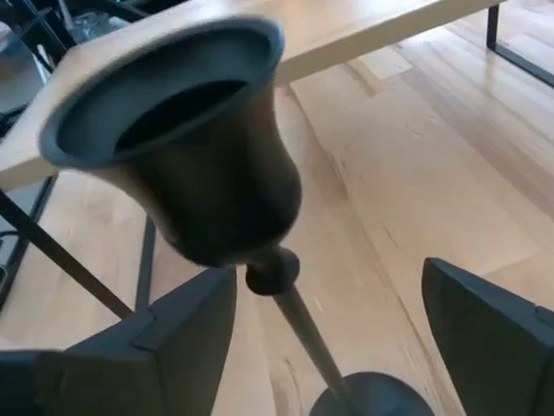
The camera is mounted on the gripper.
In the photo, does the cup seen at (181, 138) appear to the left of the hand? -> Yep
